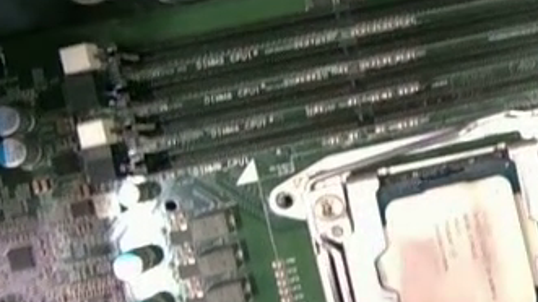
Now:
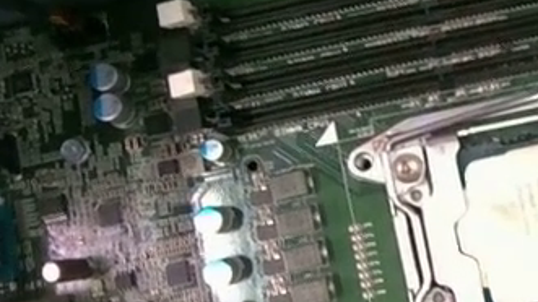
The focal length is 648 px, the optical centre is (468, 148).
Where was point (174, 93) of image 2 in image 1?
[84, 142]
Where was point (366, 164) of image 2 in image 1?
[287, 202]
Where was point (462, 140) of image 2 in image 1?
[382, 178]
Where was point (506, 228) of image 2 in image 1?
[425, 263]
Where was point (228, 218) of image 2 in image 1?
[148, 259]
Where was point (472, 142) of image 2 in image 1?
[392, 179]
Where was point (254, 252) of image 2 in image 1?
[177, 291]
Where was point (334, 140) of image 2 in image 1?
[254, 178]
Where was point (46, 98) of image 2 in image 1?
out of view
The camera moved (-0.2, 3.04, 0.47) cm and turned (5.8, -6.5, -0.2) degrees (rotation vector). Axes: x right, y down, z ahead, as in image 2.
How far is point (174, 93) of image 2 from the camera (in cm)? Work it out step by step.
Same point in image 1: (84, 142)
Lens distortion: small
With the camera's turn undone = (84, 142) rotated by (-5.8, 6.5, 0.2) degrees = (176, 205)
Disparity in y = 205 - 93 = 112 px
Pixels from centre = 205 - 148 = 57 px
Depth = (focal length * move down - pixels from centre * move ahead) / disparity = (648 * 3.04 - 57 * 0.47) / 112 = (1969.92 - 26.79) / 112 = 1943.13 / 112 = 17.3 cm
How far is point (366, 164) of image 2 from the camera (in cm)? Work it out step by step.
Same point in image 1: (287, 202)
Lens distortion: small
With the camera's turn undone = (287, 202) rotated by (-5.8, 6.5, 0.2) degrees = (362, 266)
Disparity in y = 266 - 164 = 102 px
Pixels from centre = 266 - 148 = 118 px
Depth = (focal length * move down - pixels from centre * move ahead) / disparity = (648 * 3.04 - 118 * 0.47) / 102 = (1969.92 - 55.46) / 102 = 1914.46 / 102 = 18.8 cm
